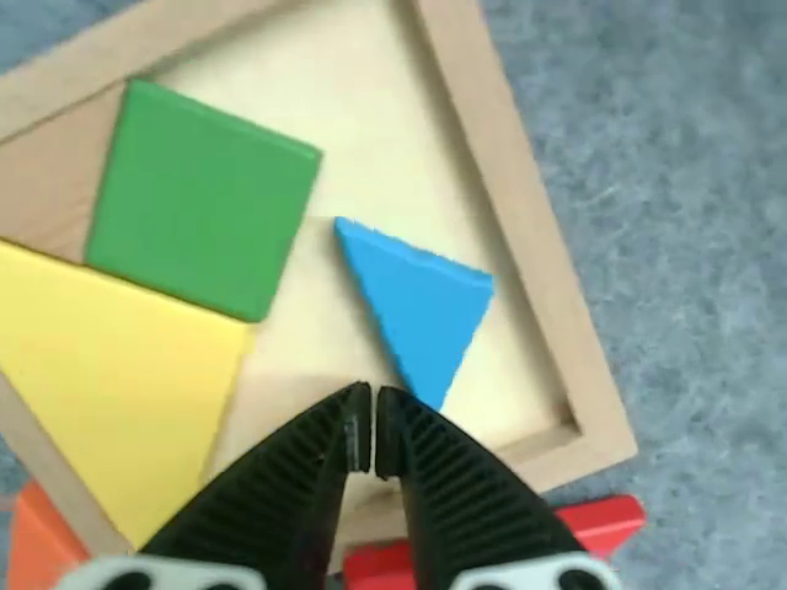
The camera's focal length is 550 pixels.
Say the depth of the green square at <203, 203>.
About 4.0 inches

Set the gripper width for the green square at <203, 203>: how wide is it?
About 1.4 inches

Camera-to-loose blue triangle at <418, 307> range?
About 4.3 inches

